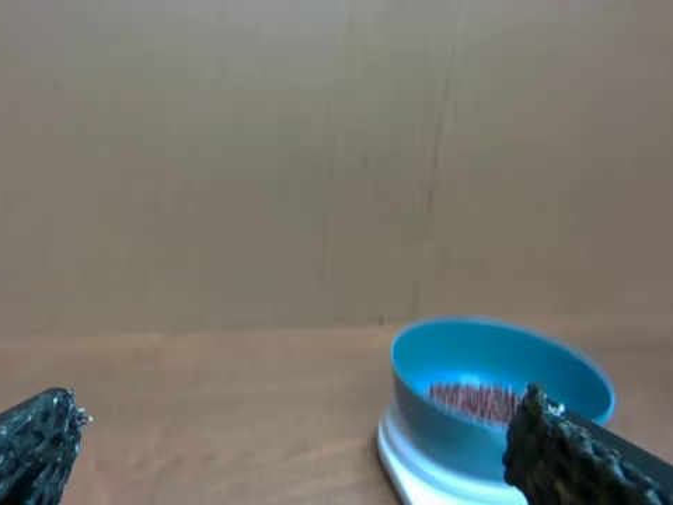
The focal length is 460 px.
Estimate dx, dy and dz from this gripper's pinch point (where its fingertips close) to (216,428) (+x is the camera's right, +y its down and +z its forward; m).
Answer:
(-0.112, 0.141, 0.349)

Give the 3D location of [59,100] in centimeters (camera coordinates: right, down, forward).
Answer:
(-32.6, -17.9, 51.0)

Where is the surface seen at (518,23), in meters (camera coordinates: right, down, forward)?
(0.239, -0.303, 0.618)

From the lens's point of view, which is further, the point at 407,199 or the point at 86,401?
the point at 407,199

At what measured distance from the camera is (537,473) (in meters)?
0.093

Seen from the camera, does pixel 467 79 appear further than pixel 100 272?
Yes

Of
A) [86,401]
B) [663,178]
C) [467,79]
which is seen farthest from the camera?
[663,178]

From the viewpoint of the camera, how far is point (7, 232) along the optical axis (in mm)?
535

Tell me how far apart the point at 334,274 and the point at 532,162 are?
13.04 inches

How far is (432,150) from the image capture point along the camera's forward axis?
641 millimetres

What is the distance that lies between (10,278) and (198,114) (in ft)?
1.052

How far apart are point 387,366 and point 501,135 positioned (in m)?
0.360

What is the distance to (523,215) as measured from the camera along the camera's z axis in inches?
27.79

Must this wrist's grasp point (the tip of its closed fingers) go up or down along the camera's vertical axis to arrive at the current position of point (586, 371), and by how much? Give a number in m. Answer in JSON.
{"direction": "down", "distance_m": 0.065}

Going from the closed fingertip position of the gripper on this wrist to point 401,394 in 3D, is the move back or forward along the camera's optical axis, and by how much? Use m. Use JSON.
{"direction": "forward", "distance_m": 0.265}

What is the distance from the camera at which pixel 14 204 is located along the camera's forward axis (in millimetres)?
528

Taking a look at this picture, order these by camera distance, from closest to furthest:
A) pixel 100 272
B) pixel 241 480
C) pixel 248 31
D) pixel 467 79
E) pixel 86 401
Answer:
pixel 241 480 < pixel 86 401 < pixel 248 31 < pixel 100 272 < pixel 467 79

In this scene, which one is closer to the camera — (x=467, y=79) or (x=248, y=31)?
(x=248, y=31)

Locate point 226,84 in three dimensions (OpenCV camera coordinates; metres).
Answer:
(-0.136, -0.206, 0.551)

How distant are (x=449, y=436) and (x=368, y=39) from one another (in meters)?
0.472

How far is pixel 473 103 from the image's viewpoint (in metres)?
0.636

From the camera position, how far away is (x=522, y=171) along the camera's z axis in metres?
0.684

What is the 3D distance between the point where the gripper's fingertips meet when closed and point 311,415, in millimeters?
407

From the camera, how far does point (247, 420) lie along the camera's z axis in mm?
460

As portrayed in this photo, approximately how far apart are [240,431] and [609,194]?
2.123 ft

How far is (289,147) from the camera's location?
0.592 metres

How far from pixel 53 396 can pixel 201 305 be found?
55.8cm
